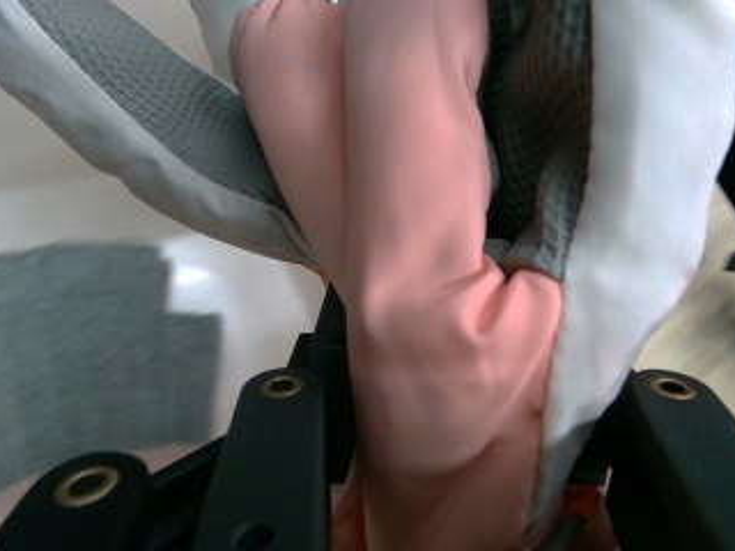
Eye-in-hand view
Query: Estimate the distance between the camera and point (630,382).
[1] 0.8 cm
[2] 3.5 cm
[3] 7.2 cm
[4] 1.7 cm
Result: [3]
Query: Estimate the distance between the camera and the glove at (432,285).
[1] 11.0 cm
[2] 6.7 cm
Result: [2]
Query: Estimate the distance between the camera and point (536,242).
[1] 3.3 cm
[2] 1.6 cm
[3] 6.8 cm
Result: [3]
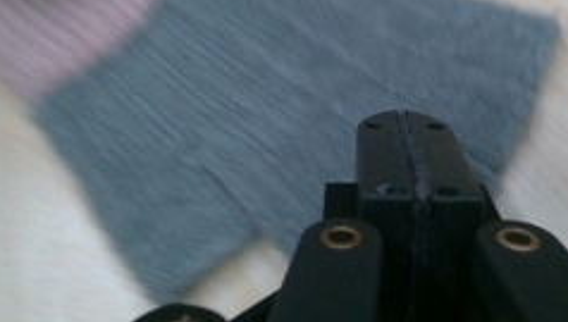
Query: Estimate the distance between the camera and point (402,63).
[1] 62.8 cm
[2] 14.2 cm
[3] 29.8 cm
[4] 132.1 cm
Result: [2]
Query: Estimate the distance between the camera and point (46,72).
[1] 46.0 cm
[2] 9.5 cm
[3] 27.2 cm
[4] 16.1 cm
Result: [4]
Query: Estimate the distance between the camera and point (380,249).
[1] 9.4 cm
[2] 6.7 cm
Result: [2]
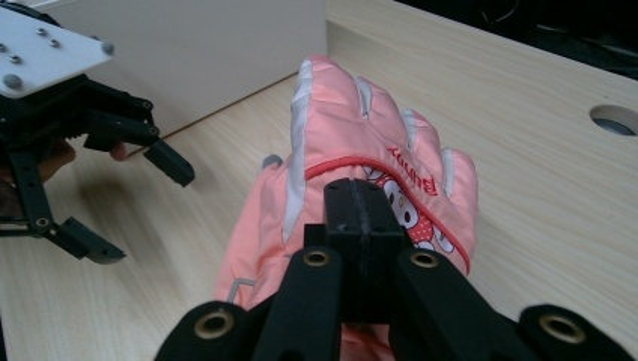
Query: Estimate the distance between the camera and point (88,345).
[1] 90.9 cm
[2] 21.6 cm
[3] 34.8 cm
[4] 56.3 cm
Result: [2]
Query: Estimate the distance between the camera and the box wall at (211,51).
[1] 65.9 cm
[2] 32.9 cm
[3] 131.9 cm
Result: [2]
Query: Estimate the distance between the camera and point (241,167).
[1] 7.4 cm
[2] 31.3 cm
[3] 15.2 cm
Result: [2]
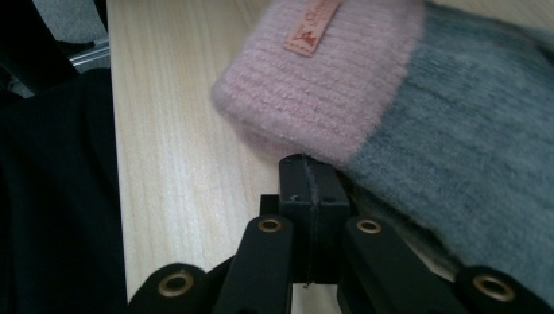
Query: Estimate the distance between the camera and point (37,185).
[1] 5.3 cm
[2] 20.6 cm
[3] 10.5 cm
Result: [2]
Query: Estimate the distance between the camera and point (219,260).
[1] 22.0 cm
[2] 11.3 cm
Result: [2]
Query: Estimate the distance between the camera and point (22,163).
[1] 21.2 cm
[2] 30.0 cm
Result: [1]
